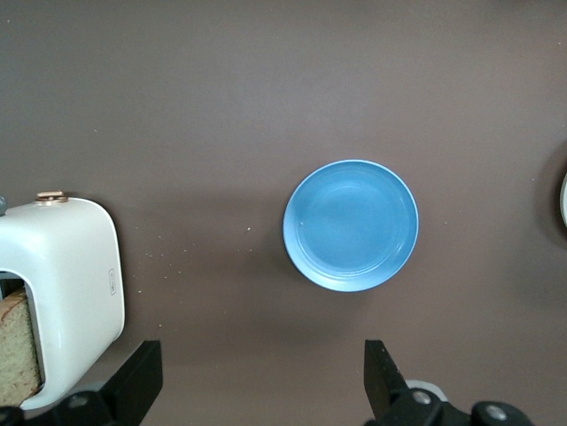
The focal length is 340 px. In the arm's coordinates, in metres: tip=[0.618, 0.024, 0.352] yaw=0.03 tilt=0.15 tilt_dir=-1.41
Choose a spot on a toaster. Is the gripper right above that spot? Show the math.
Toaster: at (58, 239)
Going straight down, the gripper lands at: (274, 202)
Offset right in the image: about -0.240 m
Offset up in the image: about -0.008 m
Image right, in the arm's axes = (cos(yaw), sin(yaw)) = (cos(0.03), sin(0.03)) = (1.000, 0.030)
Image up, in the arm's axes = (-sin(yaw), cos(yaw)) = (-0.030, 1.000)
Move = offset right * image right + offset up * image up = -0.240 * (1.000, 0.030) + (-0.008) * (-0.030, 1.000) = (-0.240, -0.015) m
Goal = tip + move = (0.618, 0.024) + (-0.240, -0.015) = (0.378, 0.009) m
Length of the move = sqrt((-0.240)^2 + (-0.015)^2) = 0.240 m
Lined up (within 0.02 m)? 0.240 >= 0.02, so no
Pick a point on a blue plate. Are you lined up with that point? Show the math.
Blue plate: at (351, 221)
Going straight down, the gripper lands at: (274, 202)
Offset right in the image: about 0.115 m
Offset up in the image: about -0.031 m
Image right, in the arm's axes = (cos(yaw), sin(yaw)) = (cos(0.03), sin(0.03)) = (1.000, 0.030)
Image up, in the arm's axes = (-sin(yaw), cos(yaw)) = (-0.030, 1.000)
Move = offset right * image right + offset up * image up = 0.115 * (1.000, 0.030) + (-0.031) * (-0.030, 1.000) = (0.116, -0.028) m
Goal = tip + move = (0.618, 0.024) + (0.116, -0.028) = (0.734, -0.004) m
Length of the move = sqrt(0.116^2 + (-0.028)^2) = 0.119 m
Lined up (within 0.02 m)? 0.119 >= 0.02, so no
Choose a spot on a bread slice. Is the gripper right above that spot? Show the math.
Bread slice: at (20, 381)
Going straight down, the gripper lands at: (274, 202)
Offset right in the image: about -0.279 m
Offset up in the image: about -0.155 m
Image right, in the arm's axes = (cos(yaw), sin(yaw)) = (cos(0.03), sin(0.03)) = (1.000, 0.030)
Image up, in the arm's axes = (-sin(yaw), cos(yaw)) = (-0.030, 1.000)
Move = offset right * image right + offset up * image up = -0.279 * (1.000, 0.030) + (-0.155) * (-0.030, 1.000) = (-0.274, -0.163) m
Goal = tip + move = (0.618, 0.024) + (-0.274, -0.163) = (0.344, -0.139) m
Length of the move = sqrt((-0.274)^2 + (-0.163)^2) = 0.319 m
Lined up (within 0.02 m)? 0.319 >= 0.02, so no
